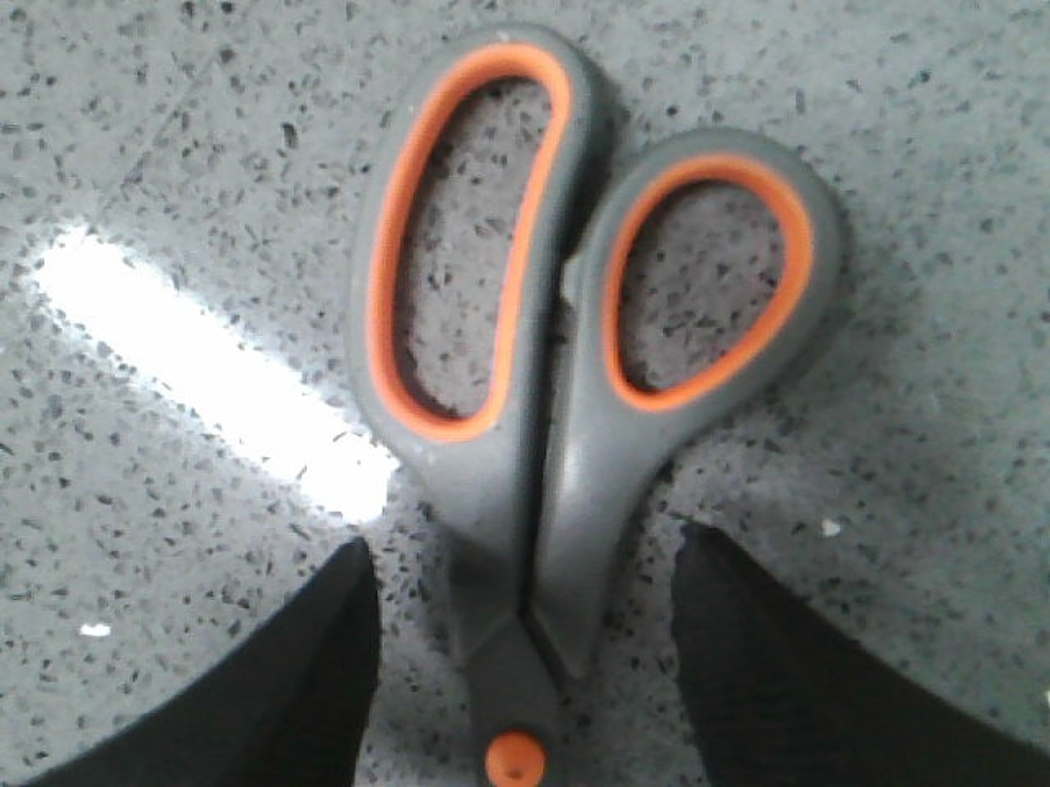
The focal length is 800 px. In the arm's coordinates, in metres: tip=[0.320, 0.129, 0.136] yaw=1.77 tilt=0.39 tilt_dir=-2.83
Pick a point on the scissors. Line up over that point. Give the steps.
Scissors: pixel (534, 495)
Where the gripper would land: (539, 573)
Gap right in the image ≈ -0.001 m
Gap up in the image ≈ 0.012 m
Image right, in the arm's axes = (cos(yaw), sin(yaw)) = (cos(1.77), sin(1.77)) = (-0.198, 0.980)
Image up, in the arm's axes = (-sin(yaw), cos(yaw)) = (-0.980, -0.198)
Move = gap right × image right + gap up × image up = -0.001 × (-0.198, 0.980) + 0.012 × (-0.980, -0.198) = (-0.012, -0.003) m
New position = tip + move = (0.320, 0.129) + (-0.012, -0.003) = (0.308, 0.126) m
Length of the move = √((-0.012)² + (-0.003)²) = 0.012 m
Already lined up (within 0.02 m)? 0.012 < 0.02, so yes
